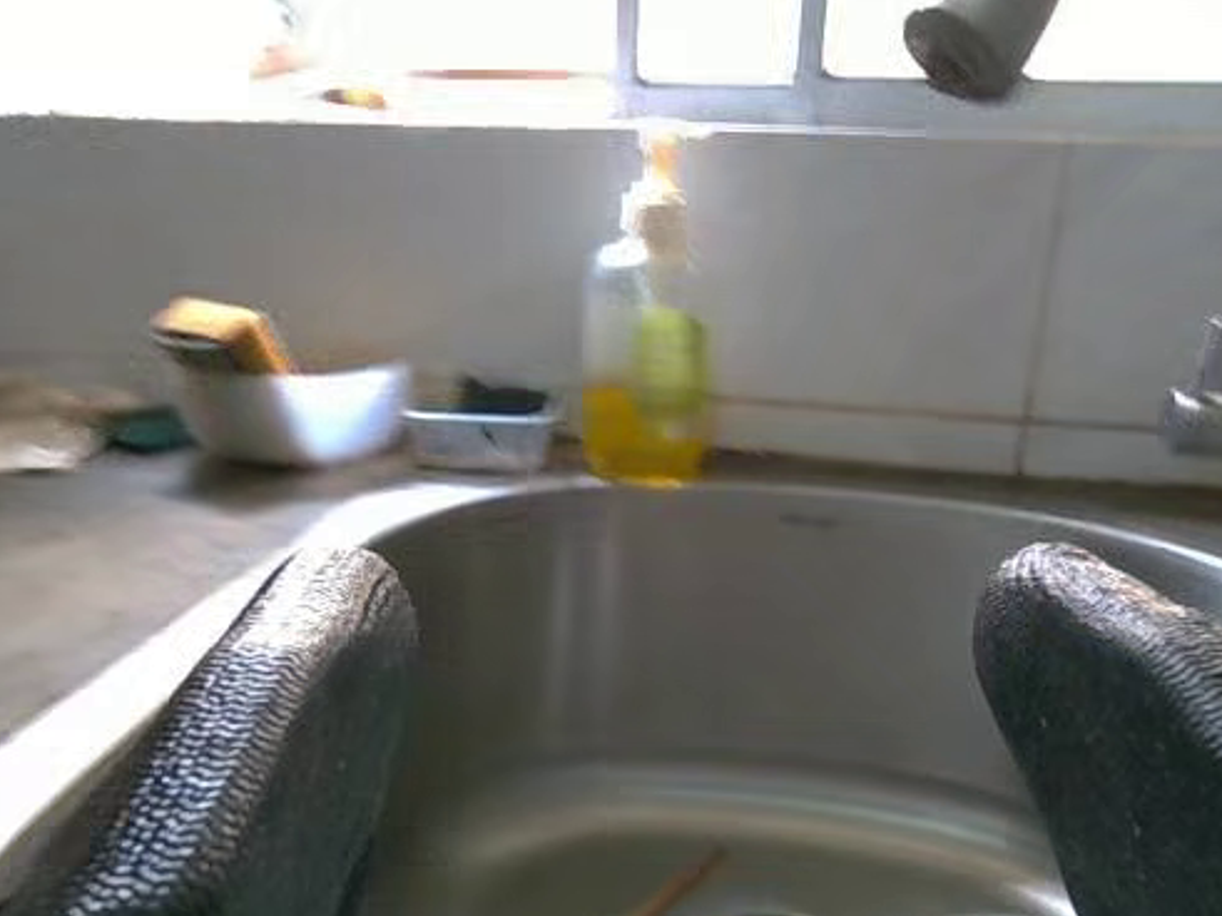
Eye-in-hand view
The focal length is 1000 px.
(1) Do you know how wide the soap bottle at <643, 327> is?
Solution: approximately 64 millimeters
(2) Give the true size of the soap bottle at <643, 327> along its longest axis.
Solution: approximately 189 millimeters
(3) Depth reading at the soap bottle at <643, 327>?
Solution: approximately 544 millimeters
